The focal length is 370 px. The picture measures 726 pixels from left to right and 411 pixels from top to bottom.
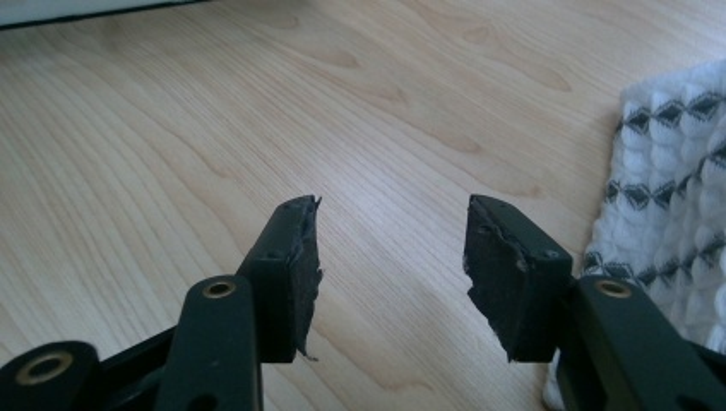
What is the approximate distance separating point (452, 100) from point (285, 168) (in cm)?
9.2

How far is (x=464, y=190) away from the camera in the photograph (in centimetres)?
17.1

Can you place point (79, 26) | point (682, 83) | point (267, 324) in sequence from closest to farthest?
1. point (267, 324)
2. point (682, 83)
3. point (79, 26)

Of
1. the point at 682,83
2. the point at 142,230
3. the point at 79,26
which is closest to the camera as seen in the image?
the point at 682,83

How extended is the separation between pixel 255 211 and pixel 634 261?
0.525ft

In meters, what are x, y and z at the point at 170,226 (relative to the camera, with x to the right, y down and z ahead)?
(-0.094, 0.011, 0.182)

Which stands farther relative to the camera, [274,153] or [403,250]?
[274,153]

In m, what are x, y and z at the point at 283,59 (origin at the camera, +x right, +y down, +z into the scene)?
(-0.045, -0.085, 0.215)

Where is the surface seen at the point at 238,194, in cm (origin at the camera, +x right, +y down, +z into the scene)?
(-6.1, -0.5, 18.4)

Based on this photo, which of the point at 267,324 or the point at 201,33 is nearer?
the point at 267,324

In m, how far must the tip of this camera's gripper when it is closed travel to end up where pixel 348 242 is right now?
0.059

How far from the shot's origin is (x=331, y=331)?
15.4cm

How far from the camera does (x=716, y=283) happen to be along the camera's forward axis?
0.097 meters

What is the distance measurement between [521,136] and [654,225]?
6.6cm

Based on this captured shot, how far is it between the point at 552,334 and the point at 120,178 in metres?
0.210

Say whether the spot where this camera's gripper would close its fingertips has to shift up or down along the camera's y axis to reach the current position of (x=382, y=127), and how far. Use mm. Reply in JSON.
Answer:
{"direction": "up", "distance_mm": 46}

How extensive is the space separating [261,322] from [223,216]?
121 mm

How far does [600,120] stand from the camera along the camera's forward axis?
0.581 ft

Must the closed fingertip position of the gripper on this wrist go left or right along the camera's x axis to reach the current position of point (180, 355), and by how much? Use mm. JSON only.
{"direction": "left", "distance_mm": 34}

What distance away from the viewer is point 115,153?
20.3 cm

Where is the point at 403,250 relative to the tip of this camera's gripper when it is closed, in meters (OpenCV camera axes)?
(0.009, 0.013, 0.051)

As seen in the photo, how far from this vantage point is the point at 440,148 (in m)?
0.181

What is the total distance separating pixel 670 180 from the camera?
0.144m

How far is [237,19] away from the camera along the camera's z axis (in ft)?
0.762

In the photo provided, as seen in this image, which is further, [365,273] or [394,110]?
[394,110]

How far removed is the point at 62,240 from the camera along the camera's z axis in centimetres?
18.6

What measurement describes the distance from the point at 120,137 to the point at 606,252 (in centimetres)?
24.6
